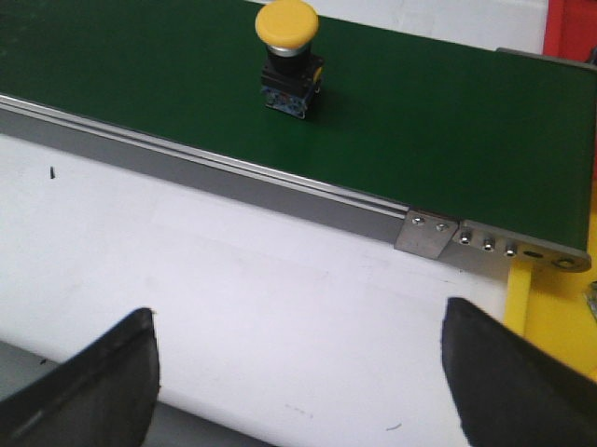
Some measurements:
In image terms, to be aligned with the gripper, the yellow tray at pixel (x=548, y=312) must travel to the left.
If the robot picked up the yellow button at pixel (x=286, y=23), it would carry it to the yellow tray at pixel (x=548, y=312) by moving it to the right in the frame.
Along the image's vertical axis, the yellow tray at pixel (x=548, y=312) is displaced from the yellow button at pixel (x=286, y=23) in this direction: down.
